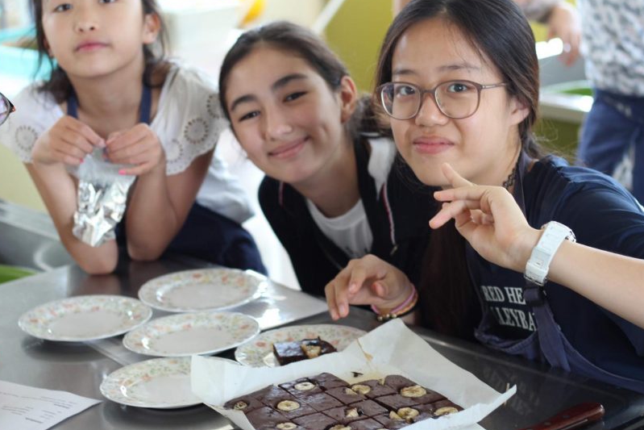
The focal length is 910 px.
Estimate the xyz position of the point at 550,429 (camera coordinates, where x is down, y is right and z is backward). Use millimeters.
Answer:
(259, 277, -1107)

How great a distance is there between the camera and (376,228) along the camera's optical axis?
182 centimetres

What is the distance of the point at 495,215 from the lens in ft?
3.83

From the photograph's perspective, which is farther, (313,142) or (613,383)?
(313,142)

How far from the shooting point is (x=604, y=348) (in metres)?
1.35

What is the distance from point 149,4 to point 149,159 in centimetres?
38

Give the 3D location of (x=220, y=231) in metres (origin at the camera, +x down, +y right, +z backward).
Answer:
(0.04, -0.24, -2.16)

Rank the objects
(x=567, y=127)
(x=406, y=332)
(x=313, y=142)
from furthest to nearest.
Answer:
(x=567, y=127), (x=313, y=142), (x=406, y=332)

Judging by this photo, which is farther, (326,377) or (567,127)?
(567,127)

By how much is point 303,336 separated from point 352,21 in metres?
4.44

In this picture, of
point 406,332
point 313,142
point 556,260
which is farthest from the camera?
point 313,142

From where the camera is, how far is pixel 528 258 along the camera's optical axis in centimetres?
115

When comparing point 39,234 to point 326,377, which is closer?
point 326,377

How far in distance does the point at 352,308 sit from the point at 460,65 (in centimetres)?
48

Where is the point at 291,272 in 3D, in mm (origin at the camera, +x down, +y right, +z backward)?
(229, -123, -3660)

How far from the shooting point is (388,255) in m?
1.80

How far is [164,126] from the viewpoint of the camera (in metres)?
2.01

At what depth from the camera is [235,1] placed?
456cm

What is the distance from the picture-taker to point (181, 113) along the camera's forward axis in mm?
2018

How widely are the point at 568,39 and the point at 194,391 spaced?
1930 mm

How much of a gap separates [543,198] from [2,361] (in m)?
0.90

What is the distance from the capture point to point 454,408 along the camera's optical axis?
1.16 meters

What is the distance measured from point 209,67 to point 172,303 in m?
2.73
